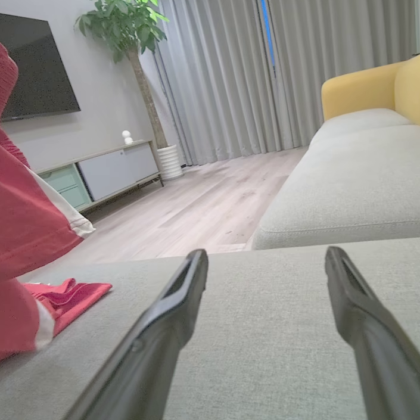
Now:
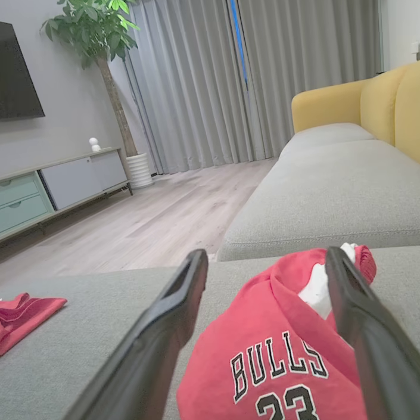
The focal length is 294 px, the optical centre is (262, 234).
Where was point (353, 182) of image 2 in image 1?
[393, 169]
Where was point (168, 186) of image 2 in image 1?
[197, 177]
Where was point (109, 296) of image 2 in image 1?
[152, 282]
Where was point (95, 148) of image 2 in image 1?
[128, 141]
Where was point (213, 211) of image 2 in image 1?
[242, 201]
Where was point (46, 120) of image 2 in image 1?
[81, 114]
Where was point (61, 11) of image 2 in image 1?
[93, 6]
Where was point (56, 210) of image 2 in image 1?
[93, 201]
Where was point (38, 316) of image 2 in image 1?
[86, 300]
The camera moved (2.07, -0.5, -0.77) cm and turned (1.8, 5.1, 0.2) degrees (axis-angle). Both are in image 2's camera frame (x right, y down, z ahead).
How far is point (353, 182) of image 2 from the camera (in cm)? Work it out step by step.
Match in image 1: (393, 169)
Lens distortion: small
Without the rotation = (393, 169) rotated by (-1.8, -5.1, -0.2) degrees = (362, 180)
Shift in x = 362 − 353 = 9 px, too small to triangulate
Estimated depth ≈ 75.0 cm
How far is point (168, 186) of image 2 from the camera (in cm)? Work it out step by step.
Match in image 1: (197, 177)
Lens distortion: small
Without the rotation = (197, 177) rotated by (-1.8, -5.1, -0.2) degrees = (169, 186)
Shift in x = 169 − 168 = 1 px, too small to triangulate
Estimated depth ≈ 314.5 cm
